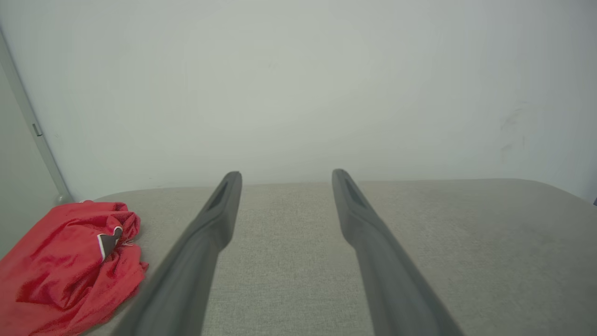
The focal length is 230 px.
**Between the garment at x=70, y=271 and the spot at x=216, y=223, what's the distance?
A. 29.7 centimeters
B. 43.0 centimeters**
A

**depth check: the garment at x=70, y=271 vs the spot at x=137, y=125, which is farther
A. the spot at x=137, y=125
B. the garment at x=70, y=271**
A

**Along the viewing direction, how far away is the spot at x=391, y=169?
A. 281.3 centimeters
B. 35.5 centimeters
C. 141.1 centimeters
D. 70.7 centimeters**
D

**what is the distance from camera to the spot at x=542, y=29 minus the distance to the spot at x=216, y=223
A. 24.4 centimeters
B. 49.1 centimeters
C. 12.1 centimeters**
B

